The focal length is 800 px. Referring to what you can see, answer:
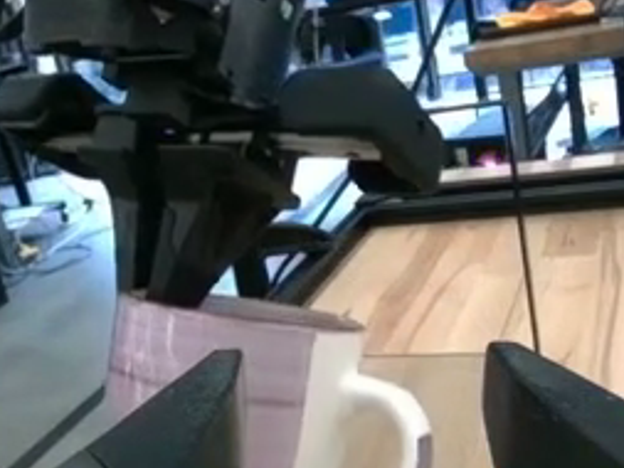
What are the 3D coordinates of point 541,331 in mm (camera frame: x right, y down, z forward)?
(138, 59, 486)

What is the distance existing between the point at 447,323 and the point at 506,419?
0.419 meters

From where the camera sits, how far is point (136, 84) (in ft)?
0.895

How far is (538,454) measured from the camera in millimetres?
88

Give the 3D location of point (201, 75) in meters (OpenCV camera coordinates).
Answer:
(-0.036, -0.052, 0.260)

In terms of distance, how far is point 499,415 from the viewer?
0.323 feet

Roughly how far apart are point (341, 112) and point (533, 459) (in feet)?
0.617

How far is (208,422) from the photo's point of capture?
0.261 feet

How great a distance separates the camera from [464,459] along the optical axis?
0.378 m

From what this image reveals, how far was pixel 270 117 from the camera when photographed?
0.272 meters

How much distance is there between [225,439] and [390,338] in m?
0.417

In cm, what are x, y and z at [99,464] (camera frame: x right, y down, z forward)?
(-1.9, 2.1, 7.0)

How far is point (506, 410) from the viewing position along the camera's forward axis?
3.79 inches

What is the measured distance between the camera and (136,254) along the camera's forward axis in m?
0.281

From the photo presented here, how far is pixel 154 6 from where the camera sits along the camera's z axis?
0.844ft

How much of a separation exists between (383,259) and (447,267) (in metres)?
0.053
